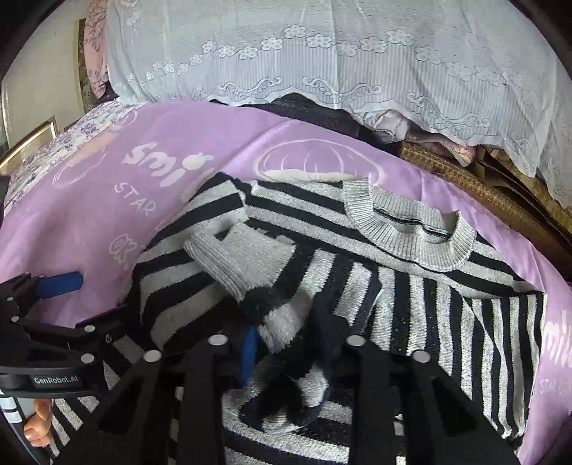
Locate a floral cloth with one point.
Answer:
[43,157]

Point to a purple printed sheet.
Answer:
[89,229]

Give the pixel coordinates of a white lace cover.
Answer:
[322,64]

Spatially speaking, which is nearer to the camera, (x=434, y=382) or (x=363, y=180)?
(x=434, y=382)

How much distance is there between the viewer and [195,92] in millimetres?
478

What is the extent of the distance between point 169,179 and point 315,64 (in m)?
0.373

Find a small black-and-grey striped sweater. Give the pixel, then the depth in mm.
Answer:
(393,286), 166 mm

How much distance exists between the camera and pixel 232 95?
18.10 inches

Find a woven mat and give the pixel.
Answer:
(483, 186)

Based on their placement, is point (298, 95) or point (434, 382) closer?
point (434, 382)

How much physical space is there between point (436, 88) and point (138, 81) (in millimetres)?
857

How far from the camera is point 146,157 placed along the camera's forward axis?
0.964 feet

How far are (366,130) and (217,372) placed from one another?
1.701 feet

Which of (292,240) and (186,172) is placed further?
(186,172)

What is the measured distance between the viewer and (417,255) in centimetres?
19.1

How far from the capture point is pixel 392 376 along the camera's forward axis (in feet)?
0.215

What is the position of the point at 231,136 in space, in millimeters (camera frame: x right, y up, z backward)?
(-96, 181, -339)

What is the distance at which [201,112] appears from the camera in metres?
0.408

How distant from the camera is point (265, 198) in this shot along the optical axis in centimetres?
22.4

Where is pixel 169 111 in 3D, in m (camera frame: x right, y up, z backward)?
(-0.288, 0.318, -0.413)

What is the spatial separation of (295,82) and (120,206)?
0.425 metres

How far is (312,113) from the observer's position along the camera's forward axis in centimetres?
45.6
